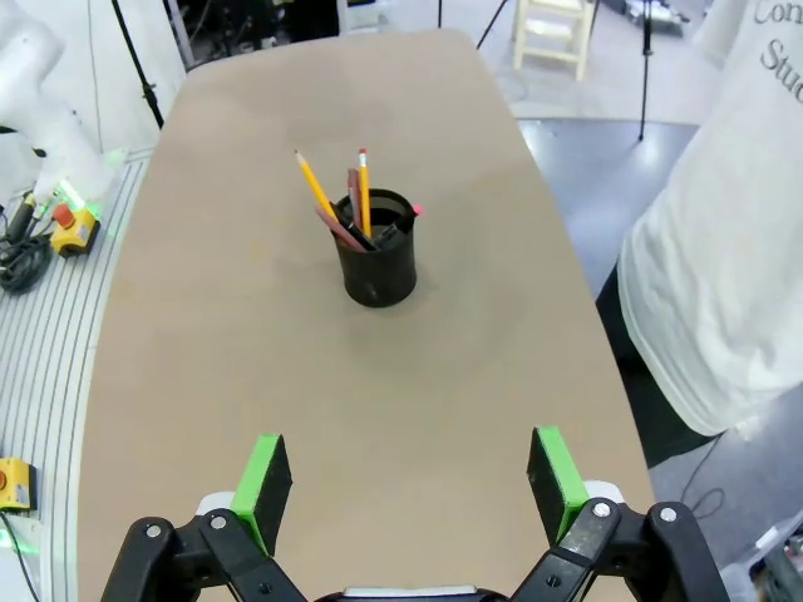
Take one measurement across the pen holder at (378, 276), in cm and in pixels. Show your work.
Actual span ≈ 12.4 cm
Opposite edges: (372, 188), (377, 306)
Span in the image = √((377 − 372)² + (306 − 188)²) = 118 px
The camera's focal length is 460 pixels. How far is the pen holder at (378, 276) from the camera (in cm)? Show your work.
Depth = focal length × actual span / span in the image = 460 × 12.4 / 118 = 48.3 cm
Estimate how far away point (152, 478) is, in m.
0.400
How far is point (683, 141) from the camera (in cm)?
208.9
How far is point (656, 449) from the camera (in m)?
0.627
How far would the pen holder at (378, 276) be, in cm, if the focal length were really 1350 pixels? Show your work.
Depth = focal length × actual span / span in the image = 1350 × 12.4 / 118 = 141.9 cm
